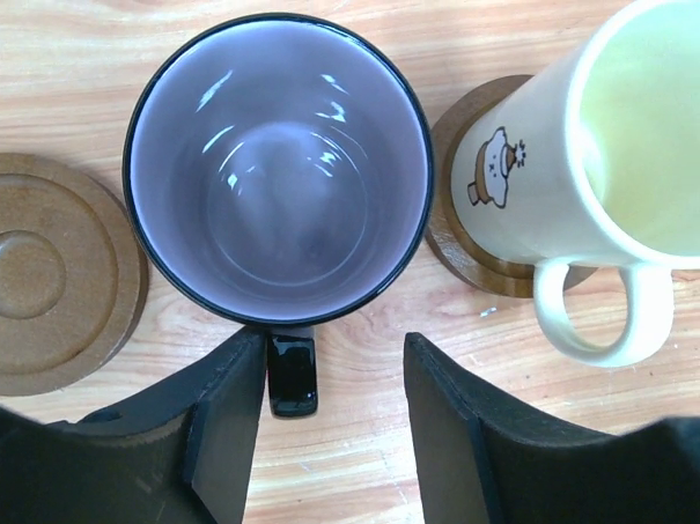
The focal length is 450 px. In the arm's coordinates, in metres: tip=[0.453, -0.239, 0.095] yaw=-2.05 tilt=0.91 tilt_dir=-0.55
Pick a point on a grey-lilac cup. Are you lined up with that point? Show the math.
Grey-lilac cup: at (279, 174)
Where the gripper would land if lowered vertically: (322, 323)
Offset right in the image ≈ -0.022 m
Offset up in the image ≈ 0.063 m
Image right, in the arm's axes = (cos(yaw), sin(yaw)) = (cos(-2.05), sin(-2.05)) = (-0.461, -0.887)
Image up, in the arm's axes = (-sin(yaw), cos(yaw)) = (0.887, -0.461)
Move = offset right * image right + offset up * image up = -0.022 * (-0.461, -0.887) + 0.063 * (0.887, -0.461) = (0.066, -0.010) m
Target = tip + move = (0.453, -0.239) + (0.066, -0.010) = (0.519, -0.249) m
Distance to move = sqrt(0.066^2 + (-0.010)^2) = 0.067 m
Lined up (within 0.02 m)? 0.067 >= 0.02, so no
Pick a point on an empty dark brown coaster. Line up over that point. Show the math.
Empty dark brown coaster: at (41, 288)
Where the gripper would land if lowered vertically: (322, 323)
Offset right in the image ≈ -0.132 m
Offset up in the image ≈ 0.015 m
Image right, in the arm's axes = (cos(yaw), sin(yaw)) = (cos(-2.05), sin(-2.05)) = (-0.461, -0.887)
Image up, in the arm's axes = (-sin(yaw), cos(yaw)) = (0.887, -0.461)
Move = offset right * image right + offset up * image up = -0.132 * (-0.461, -0.887) + 0.015 * (0.887, -0.461) = (0.074, 0.110) m
Target = tip + move = (0.453, -0.239) + (0.074, 0.110) = (0.527, -0.129) m
Distance to move = sqrt(0.074^2 + 0.110^2) = 0.133 m
Lined up to begin with (within 0.02 m)? 0.133 >= 0.02, so no
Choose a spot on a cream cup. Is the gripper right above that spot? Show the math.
Cream cup: at (608, 174)
Where the gripper would land if lowered vertically: (322, 323)
Offset right in the image ≈ 0.129 m
Offset up in the image ≈ 0.073 m
Image right, in the arm's axes = (cos(yaw), sin(yaw)) = (cos(-2.05), sin(-2.05)) = (-0.461, -0.887)
Image up, in the arm's axes = (-sin(yaw), cos(yaw)) = (0.887, -0.461)
Move = offset right * image right + offset up * image up = 0.129 * (-0.461, -0.887) + 0.073 * (0.887, -0.461) = (0.005, -0.148) m
Target = tip + move = (0.453, -0.239) + (0.005, -0.148) = (0.458, -0.387) m
Distance to move = sqrt(0.005^2 + (-0.148)^2) = 0.148 m
Lined up (within 0.02 m)? 0.148 >= 0.02, so no
